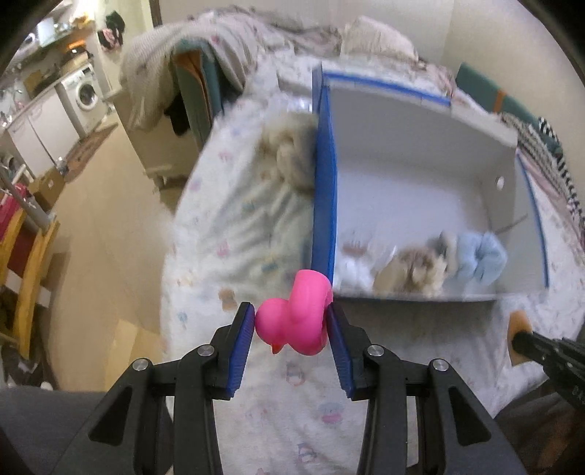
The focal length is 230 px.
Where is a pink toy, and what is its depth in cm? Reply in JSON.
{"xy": [295, 320], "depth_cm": 10.4}
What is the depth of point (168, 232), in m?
0.871
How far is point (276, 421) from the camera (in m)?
0.181
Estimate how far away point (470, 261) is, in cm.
22.6
